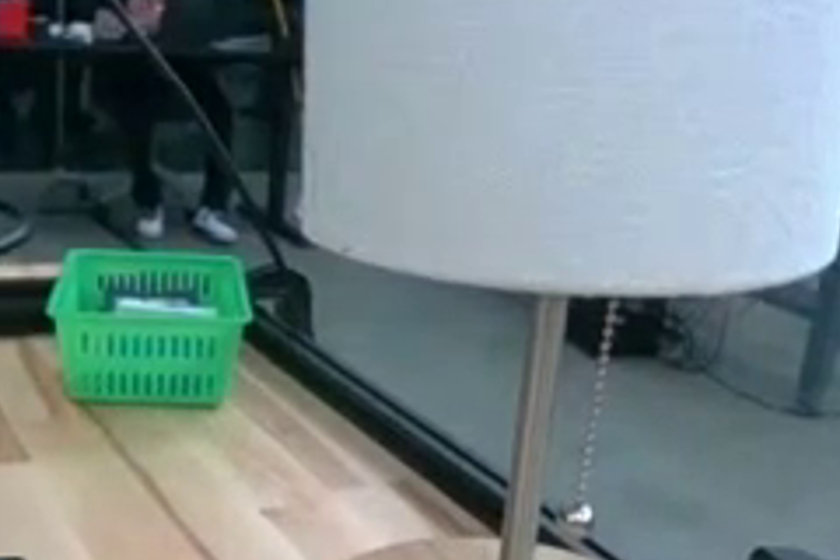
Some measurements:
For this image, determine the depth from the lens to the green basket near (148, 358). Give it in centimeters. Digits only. 64.2
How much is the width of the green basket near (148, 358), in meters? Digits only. 0.101
